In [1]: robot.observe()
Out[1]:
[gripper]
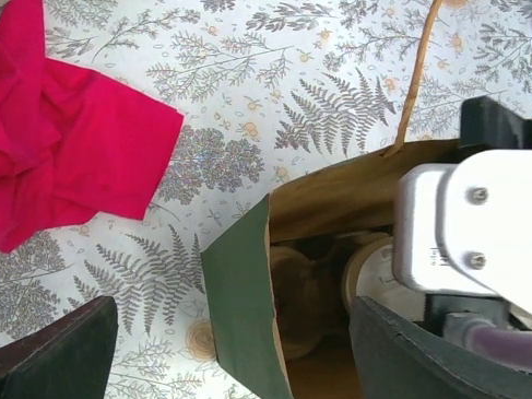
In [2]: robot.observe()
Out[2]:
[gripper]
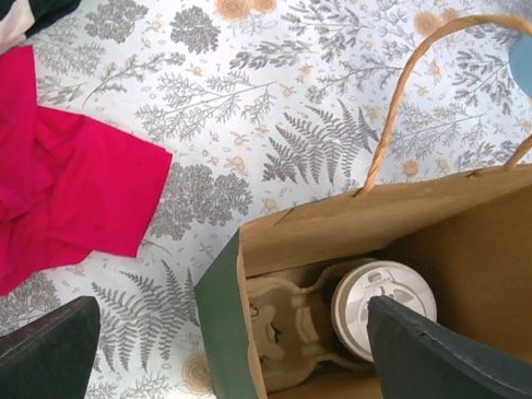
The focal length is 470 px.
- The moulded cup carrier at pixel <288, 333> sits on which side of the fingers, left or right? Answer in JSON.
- {"result": "right"}
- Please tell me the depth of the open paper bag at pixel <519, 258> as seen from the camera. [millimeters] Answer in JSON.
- {"result_mm": 325}
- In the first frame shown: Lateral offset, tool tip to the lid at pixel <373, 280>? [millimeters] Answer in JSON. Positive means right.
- {"right_mm": 110}
